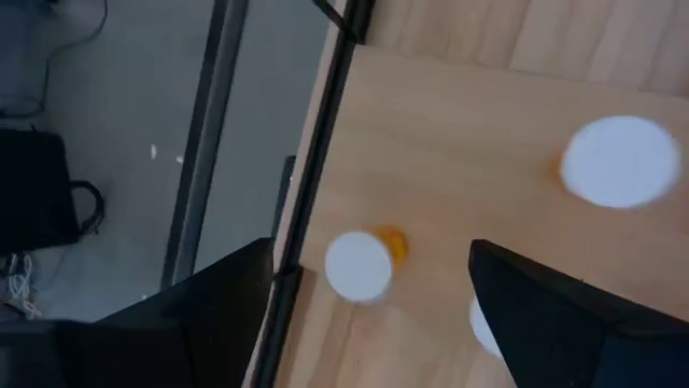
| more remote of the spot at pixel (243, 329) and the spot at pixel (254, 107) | The spot at pixel (254, 107). |
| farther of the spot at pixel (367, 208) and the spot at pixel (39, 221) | The spot at pixel (39, 221). |
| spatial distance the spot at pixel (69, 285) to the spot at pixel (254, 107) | 5.0 ft. |
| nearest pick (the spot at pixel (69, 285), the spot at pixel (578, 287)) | The spot at pixel (578, 287). |
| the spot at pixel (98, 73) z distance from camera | 5.7 ft. |
